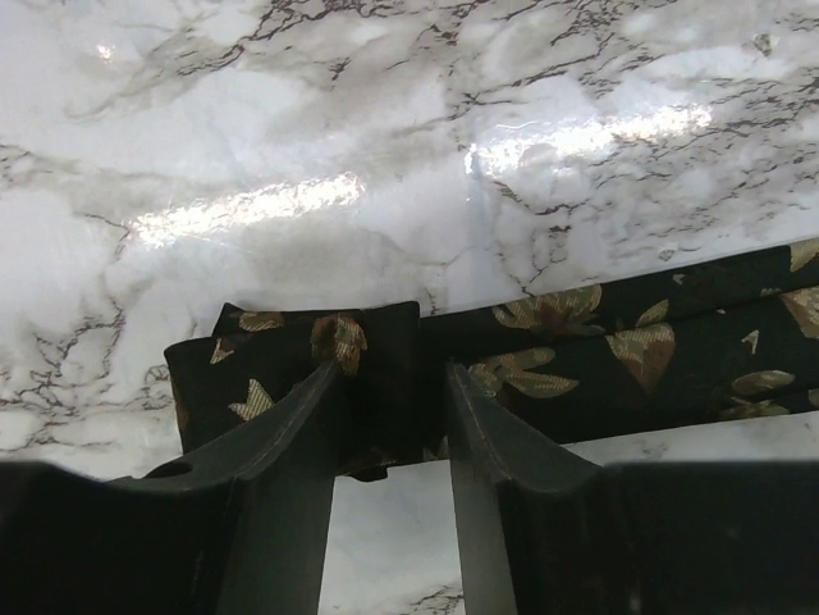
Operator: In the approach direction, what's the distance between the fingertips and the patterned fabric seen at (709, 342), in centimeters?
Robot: 1.3
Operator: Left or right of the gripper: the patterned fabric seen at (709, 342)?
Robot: right
